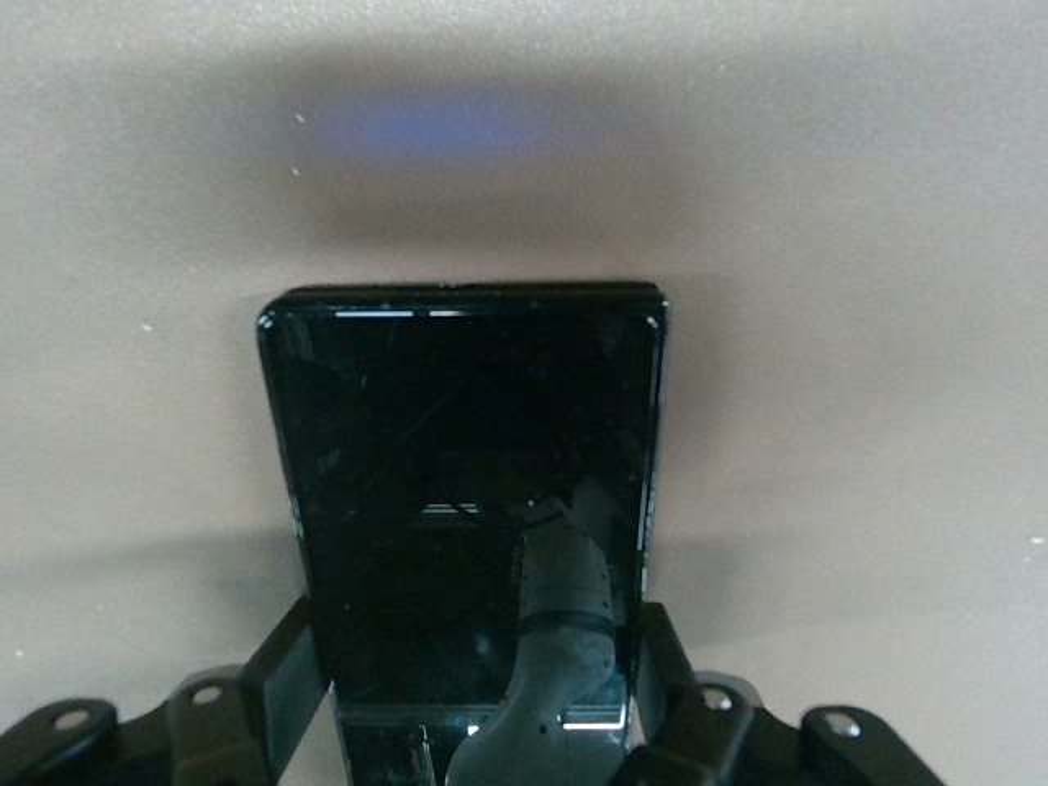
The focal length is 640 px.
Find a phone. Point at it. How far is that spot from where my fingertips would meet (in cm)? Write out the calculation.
Where the fingertips would meet: at (486, 626), depth: about 16.4 cm
Phone: at (467, 429), depth: about 11.8 cm
Forward = object depth - fingertip depth = 11.8 - 16.4 = -4.6 cm
Right of the fingertips: about 0.0 cm
Down from the fingertips: about -5.3 cm
Distance = sqrt(forward^2 + right^2 + down^2) = sqrt((-4.6)^2 + 0.0^2 + (-5.3)^2) = 7.0 cm
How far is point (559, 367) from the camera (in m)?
0.113
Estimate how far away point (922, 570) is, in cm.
15.2
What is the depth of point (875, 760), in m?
0.093
